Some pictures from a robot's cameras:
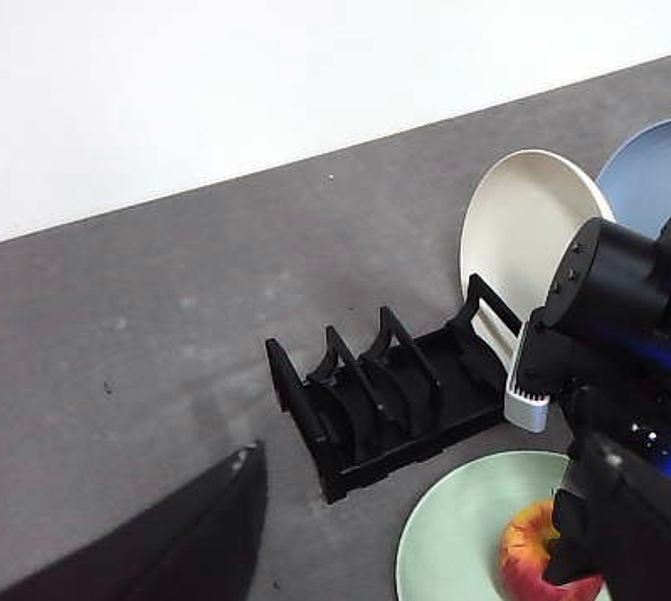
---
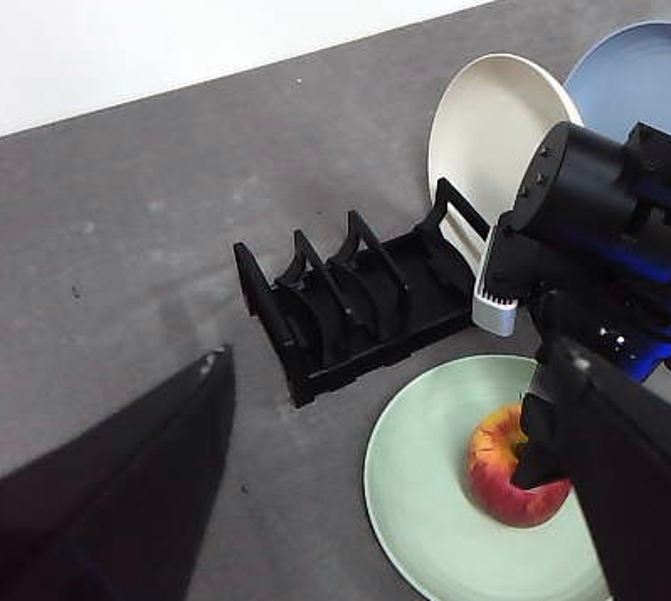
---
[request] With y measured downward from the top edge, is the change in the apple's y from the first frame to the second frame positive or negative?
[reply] negative
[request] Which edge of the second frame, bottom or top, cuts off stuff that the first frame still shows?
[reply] top
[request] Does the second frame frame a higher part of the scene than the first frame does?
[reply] no
